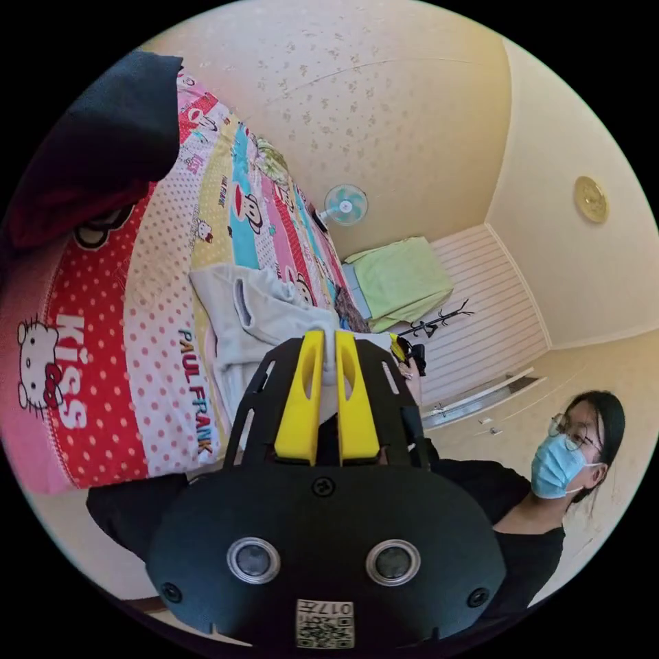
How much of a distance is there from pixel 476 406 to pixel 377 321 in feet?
4.917

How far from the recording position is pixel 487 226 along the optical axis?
88.14 inches

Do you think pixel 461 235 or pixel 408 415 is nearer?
pixel 408 415

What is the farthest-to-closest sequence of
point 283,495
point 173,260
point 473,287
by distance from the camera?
point 473,287
point 173,260
point 283,495

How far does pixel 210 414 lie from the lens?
21.8cm

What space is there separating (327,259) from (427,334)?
5.304ft

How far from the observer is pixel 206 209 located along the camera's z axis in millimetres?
335

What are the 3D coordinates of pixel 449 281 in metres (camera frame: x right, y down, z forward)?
(1.477, -0.687, 2.143)

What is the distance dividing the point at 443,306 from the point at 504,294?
1032 millimetres

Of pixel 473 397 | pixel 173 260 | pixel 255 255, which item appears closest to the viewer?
pixel 173 260

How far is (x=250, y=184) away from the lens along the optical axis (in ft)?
1.939

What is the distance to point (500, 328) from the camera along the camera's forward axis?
206.5 cm

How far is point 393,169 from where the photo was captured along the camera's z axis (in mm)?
1301

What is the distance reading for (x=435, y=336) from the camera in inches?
91.79

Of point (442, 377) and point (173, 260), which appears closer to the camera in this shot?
point (173, 260)

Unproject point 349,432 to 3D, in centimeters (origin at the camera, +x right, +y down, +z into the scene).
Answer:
(0.6, 3.6, 6.7)

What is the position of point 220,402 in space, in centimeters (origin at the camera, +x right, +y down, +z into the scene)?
(-15.9, 9.4, 24.1)

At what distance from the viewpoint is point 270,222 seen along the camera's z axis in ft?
2.121

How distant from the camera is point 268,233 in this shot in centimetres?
60.9

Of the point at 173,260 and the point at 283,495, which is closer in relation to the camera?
the point at 283,495

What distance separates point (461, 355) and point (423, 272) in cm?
119.0

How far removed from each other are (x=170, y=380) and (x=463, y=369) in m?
2.791

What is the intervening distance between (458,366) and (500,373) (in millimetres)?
661
